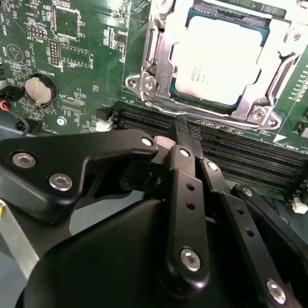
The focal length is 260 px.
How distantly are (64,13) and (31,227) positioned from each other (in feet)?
0.44

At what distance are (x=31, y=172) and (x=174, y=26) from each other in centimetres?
10.6

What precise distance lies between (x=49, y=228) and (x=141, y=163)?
4.6 centimetres

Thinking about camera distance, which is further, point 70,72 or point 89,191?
point 70,72

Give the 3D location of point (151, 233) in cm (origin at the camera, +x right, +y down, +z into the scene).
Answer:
(-0.1, 2.3, 7.5)

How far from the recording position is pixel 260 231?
0.335 ft

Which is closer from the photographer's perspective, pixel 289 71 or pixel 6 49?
pixel 289 71

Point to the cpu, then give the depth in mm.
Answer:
(218,61), 138 mm

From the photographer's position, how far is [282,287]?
6.6 centimetres

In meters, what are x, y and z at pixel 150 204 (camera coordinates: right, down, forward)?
(-0.001, 0.017, 0.085)

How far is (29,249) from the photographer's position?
65mm

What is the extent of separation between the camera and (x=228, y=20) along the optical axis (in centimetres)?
12.6

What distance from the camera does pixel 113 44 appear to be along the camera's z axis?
0.508 ft

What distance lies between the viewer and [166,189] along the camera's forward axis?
0.09m

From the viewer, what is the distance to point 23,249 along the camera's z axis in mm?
67

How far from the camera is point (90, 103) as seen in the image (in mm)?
184

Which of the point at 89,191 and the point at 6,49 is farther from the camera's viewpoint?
the point at 6,49

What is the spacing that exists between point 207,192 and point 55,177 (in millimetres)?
61
